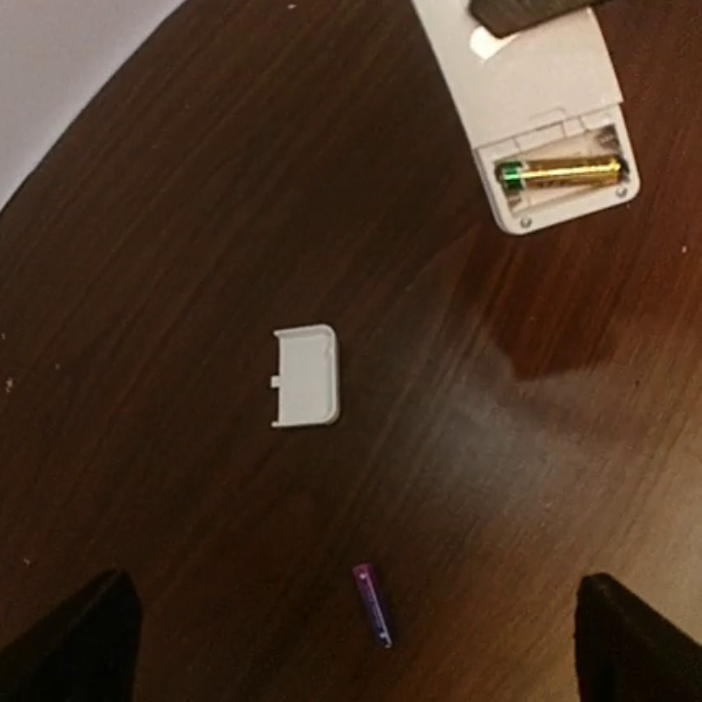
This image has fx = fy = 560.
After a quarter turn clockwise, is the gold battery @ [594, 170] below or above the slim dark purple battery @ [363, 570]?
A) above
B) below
B
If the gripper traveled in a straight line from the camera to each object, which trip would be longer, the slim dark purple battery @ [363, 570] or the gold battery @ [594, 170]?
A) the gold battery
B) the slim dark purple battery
B
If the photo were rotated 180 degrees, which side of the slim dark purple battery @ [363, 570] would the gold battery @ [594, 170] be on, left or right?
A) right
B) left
B
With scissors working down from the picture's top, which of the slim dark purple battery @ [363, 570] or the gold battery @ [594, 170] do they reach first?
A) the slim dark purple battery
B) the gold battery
B
